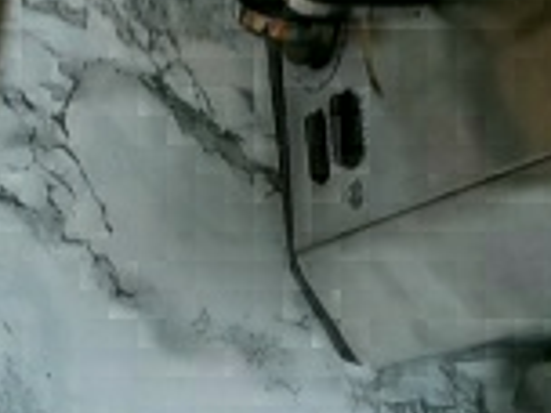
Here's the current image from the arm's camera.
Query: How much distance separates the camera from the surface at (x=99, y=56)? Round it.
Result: 0.29m
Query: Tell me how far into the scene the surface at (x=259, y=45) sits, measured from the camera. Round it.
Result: 0.30m
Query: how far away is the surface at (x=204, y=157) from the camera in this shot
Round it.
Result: 0.29m
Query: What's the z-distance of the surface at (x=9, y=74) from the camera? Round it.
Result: 0.28m
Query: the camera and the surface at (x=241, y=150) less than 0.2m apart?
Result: Nope
